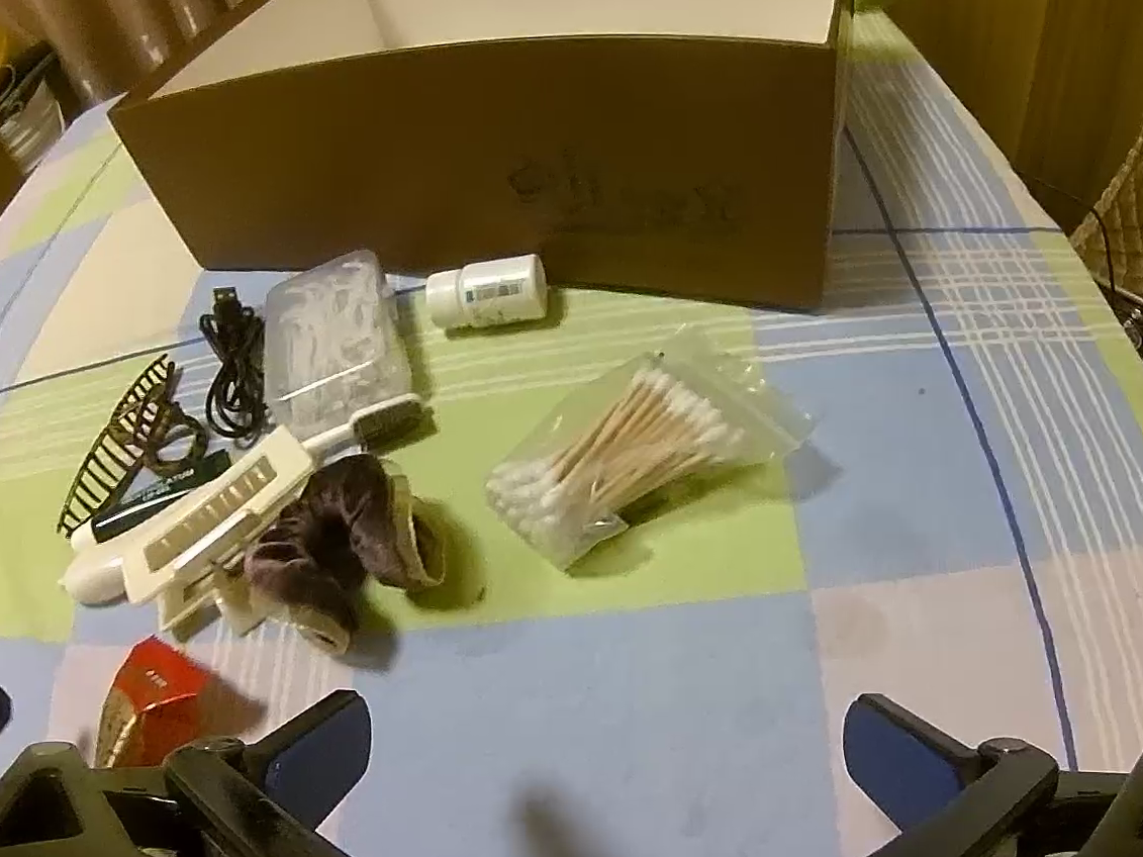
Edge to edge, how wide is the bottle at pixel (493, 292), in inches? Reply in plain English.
The physical width of the bottle at pixel (493, 292) comes out to 1.1 inches.
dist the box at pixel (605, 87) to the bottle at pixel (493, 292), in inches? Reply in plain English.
The box at pixel (605, 87) and the bottle at pixel (493, 292) sit about 3.9 inches from each other.
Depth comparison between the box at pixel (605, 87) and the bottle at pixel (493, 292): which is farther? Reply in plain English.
Seen from the camera, of the box at pixel (605, 87) and the bottle at pixel (493, 292) the further one is the bottle.
